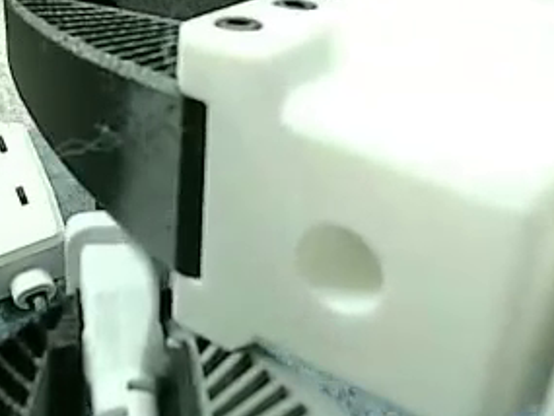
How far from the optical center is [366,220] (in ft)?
0.33

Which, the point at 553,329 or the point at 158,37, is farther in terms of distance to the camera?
the point at 158,37

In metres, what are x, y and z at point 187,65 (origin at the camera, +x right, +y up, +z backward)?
(-0.010, 0.017, -0.103)

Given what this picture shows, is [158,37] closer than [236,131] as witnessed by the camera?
No

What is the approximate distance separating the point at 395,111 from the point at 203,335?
3.9 centimetres

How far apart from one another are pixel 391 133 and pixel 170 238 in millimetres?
33

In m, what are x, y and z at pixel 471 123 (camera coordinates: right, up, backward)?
(0.021, 0.009, -0.098)

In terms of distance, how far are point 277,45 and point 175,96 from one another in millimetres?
14

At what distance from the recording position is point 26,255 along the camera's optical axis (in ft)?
0.90

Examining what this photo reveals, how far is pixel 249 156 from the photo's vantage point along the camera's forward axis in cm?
10.4

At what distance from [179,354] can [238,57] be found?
0.04 metres

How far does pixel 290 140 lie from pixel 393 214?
1.4 cm

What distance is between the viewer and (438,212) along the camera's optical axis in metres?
0.10

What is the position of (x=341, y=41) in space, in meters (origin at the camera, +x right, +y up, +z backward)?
(0.008, 0.020, -0.109)

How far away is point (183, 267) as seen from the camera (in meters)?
0.11

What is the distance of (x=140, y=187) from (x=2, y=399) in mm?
32

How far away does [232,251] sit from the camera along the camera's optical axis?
0.360 ft

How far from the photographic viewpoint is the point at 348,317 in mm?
105

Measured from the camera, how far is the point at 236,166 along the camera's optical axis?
0.10 meters

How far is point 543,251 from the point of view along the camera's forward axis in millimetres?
93
